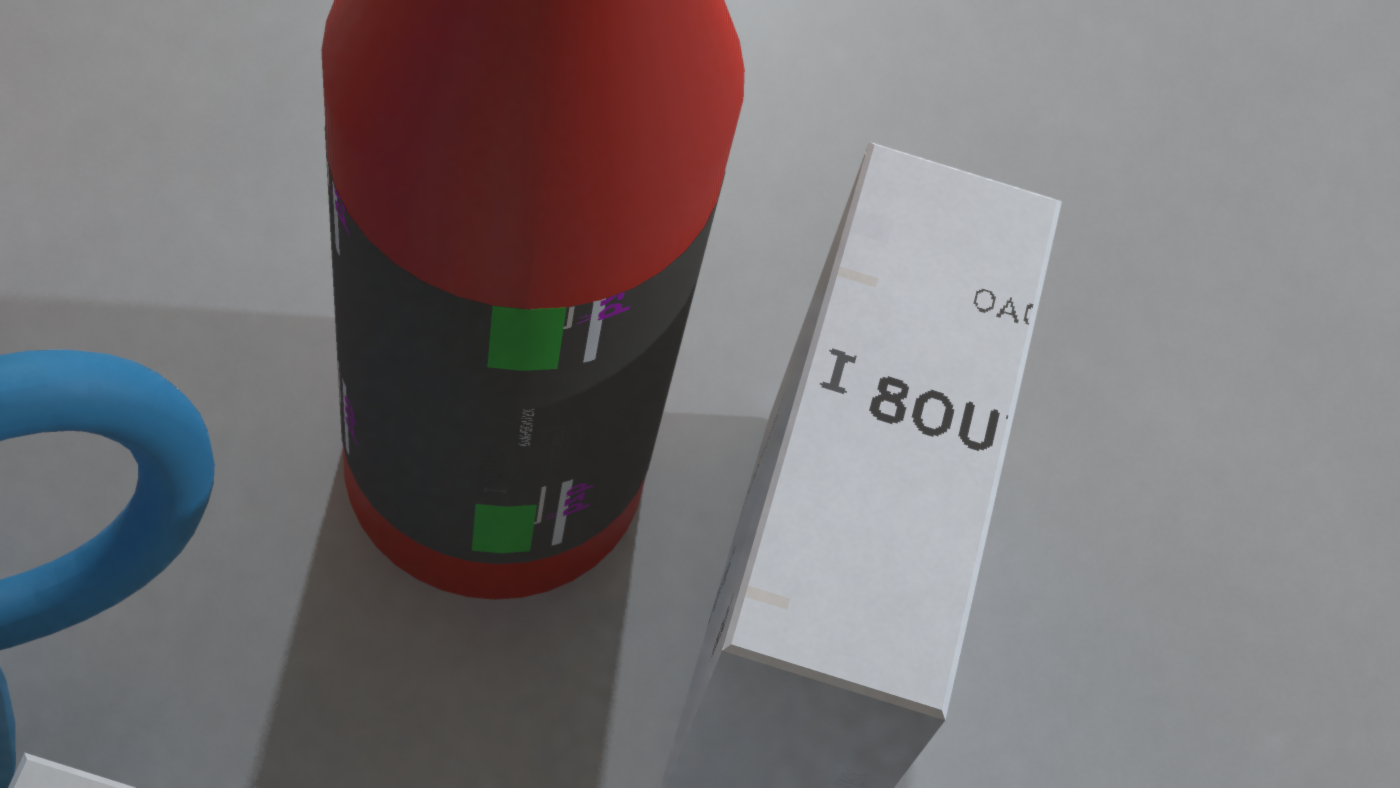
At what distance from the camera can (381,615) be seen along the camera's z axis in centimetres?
31.6

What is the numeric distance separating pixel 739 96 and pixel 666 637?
11.4 cm

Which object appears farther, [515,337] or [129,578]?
[129,578]

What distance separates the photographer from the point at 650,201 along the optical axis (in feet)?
0.742

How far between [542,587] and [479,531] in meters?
0.027

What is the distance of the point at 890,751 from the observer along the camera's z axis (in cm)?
24.5

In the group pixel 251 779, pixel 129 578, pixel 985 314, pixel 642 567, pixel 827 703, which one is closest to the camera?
pixel 827 703

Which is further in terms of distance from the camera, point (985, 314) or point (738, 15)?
point (738, 15)

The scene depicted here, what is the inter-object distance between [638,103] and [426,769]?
0.131 meters

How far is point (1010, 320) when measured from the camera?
258 millimetres

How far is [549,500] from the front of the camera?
0.946ft

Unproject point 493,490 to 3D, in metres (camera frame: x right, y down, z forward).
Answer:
(-0.029, 0.014, 0.283)

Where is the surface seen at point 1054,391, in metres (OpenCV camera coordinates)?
(0.063, 0.000, 0.352)

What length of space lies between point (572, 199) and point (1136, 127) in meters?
0.191

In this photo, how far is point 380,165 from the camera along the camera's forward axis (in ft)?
0.735

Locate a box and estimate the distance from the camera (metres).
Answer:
(871, 489), 0.244 metres

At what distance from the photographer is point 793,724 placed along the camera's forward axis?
246 millimetres

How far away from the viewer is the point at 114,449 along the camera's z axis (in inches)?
12.71
